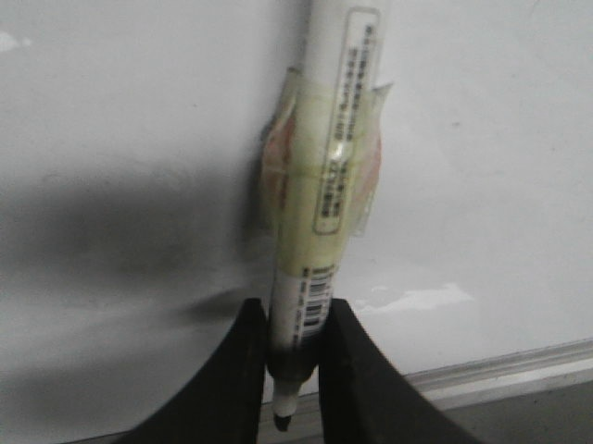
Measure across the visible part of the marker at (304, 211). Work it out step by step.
True size ≈ 2.2 cm
Edge pixels: (267, 208), (363, 217)
Size in the image = √((363 - 267)² + (217 - 208)²) = 96 px
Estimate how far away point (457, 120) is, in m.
0.12
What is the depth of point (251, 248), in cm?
13.0
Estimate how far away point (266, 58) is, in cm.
10.5
